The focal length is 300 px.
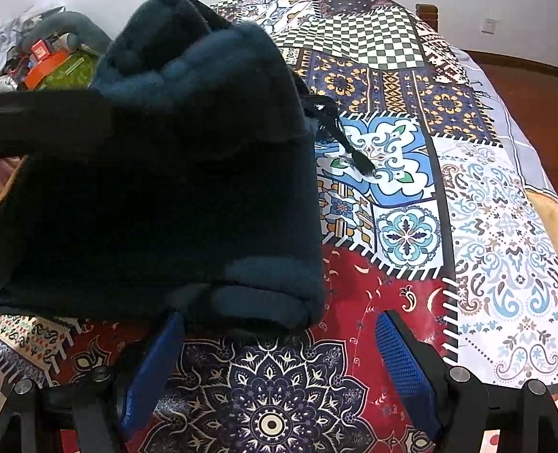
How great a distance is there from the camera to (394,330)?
0.09 m

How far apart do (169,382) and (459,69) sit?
20.44 inches

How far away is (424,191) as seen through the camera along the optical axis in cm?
24.6

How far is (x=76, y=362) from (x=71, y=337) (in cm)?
1.8

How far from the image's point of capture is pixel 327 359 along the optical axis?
148 millimetres

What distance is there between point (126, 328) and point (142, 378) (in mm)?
87

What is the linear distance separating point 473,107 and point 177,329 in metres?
0.42

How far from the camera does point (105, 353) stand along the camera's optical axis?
13.1 centimetres

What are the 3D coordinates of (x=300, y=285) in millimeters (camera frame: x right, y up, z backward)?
(10, -26, -132)

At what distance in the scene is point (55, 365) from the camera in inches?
4.84

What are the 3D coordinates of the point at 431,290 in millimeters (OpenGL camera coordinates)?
(116, -48, -199)

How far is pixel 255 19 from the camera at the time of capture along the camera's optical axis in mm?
602

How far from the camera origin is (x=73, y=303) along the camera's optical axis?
115 millimetres

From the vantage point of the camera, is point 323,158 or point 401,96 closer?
point 323,158

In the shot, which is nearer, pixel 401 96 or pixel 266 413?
pixel 266 413

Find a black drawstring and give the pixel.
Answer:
[349, 148]

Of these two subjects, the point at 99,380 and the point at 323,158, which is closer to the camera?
the point at 99,380

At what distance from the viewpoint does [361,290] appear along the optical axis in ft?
0.62
